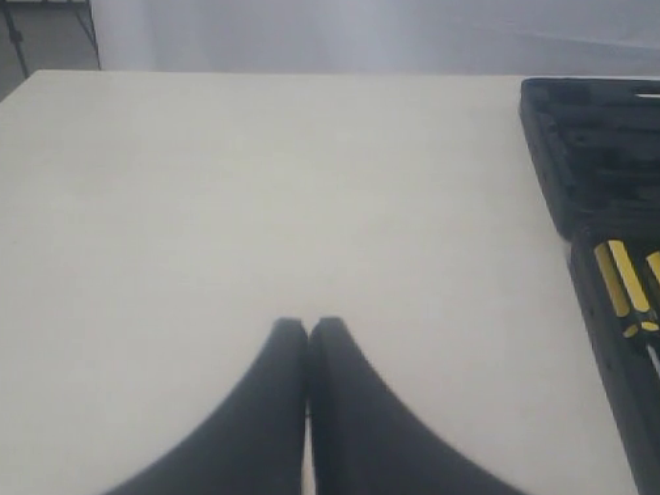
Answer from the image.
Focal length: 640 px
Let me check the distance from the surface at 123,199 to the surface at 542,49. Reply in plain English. That's roughly 59.2 cm.
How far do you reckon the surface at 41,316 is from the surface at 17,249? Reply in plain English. Around 7.6 cm.
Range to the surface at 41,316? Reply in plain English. The camera is 38.5 cm from the surface at 41,316.
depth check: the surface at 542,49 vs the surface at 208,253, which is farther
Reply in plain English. The surface at 542,49 is deeper.
